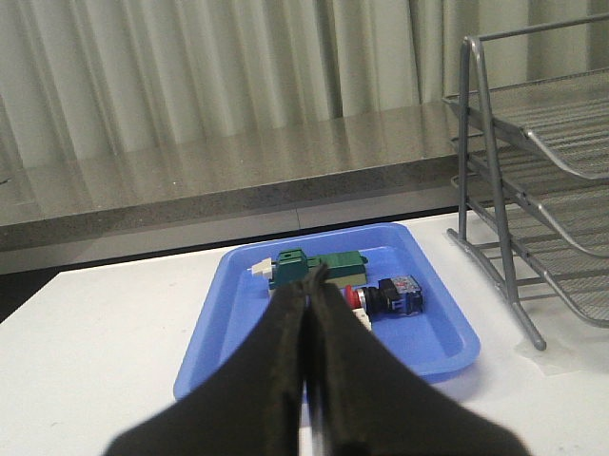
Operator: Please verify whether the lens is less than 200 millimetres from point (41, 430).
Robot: Nope
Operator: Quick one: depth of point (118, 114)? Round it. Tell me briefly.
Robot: From where the picture was taken, point (118, 114) is about 126 centimetres away.
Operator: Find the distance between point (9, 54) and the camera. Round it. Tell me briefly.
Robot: Along the camera's viewing axis, point (9, 54) is 120 centimetres out.
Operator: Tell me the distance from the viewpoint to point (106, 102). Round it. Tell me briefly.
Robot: The distance between the lens and point (106, 102) is 127 centimetres.
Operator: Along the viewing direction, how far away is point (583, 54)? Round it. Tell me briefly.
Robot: Point (583, 54) appears at a camera distance of 120 centimetres.
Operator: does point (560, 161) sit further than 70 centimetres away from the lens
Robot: Nope
